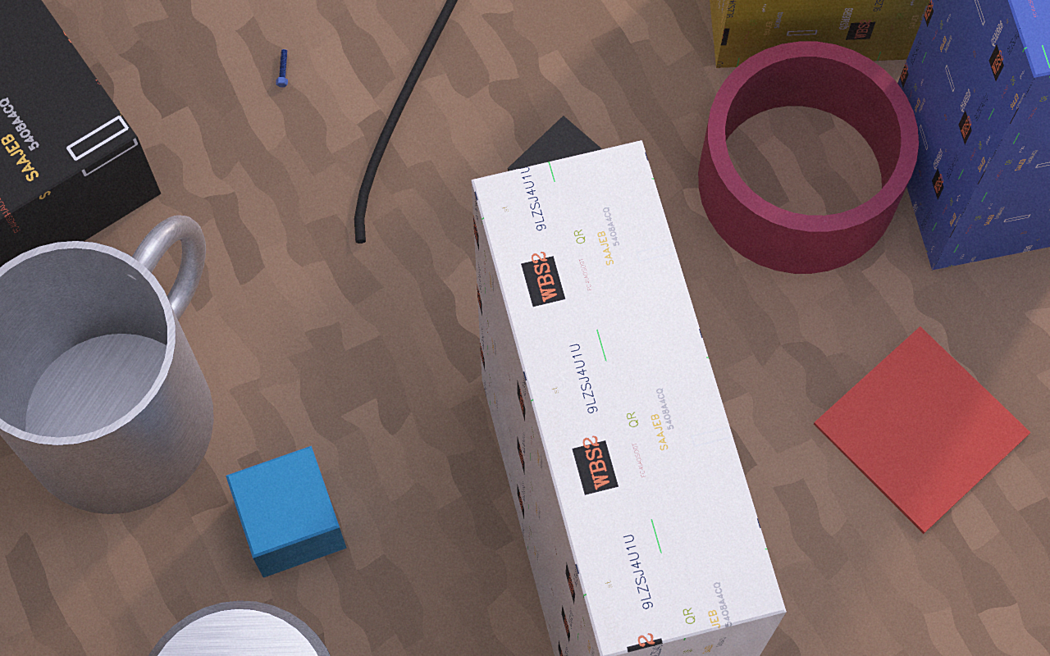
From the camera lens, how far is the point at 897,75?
91.2 centimetres

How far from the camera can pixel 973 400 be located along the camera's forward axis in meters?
0.854

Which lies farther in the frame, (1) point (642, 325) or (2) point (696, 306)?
(2) point (696, 306)

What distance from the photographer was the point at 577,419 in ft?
2.072

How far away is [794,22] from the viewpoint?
875mm

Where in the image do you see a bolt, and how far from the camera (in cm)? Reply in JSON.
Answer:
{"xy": [281, 77], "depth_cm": 90.5}

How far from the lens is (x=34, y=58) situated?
2.774 feet

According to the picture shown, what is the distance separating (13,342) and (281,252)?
0.425 ft

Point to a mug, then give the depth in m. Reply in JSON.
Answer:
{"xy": [102, 368], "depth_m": 0.857}

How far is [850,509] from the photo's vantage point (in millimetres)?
840

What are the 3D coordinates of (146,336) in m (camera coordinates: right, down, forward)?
(-0.166, 0.004, 0.861)

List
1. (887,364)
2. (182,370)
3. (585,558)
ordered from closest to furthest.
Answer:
(585,558) < (182,370) < (887,364)

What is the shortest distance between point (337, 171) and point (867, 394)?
0.845ft

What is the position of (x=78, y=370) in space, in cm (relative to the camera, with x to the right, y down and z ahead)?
(-19.5, 1.8, 85.7)

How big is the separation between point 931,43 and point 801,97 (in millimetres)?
95

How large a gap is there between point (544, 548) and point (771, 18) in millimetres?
279

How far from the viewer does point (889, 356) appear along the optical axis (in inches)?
33.90

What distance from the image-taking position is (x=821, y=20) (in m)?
0.874

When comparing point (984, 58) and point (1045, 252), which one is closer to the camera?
point (984, 58)
